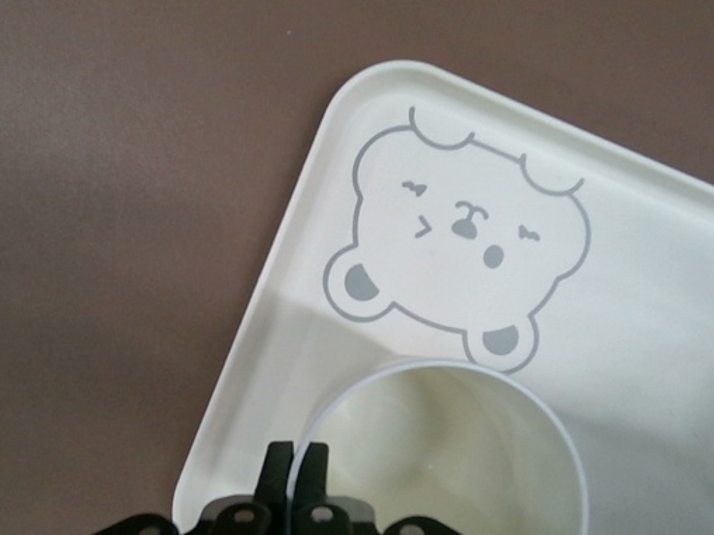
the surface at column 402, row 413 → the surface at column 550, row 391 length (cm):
6.6
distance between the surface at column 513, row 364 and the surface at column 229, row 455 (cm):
12.2
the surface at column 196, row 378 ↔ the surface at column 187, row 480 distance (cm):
4.0
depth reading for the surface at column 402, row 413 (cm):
21.1
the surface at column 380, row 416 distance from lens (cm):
21.0
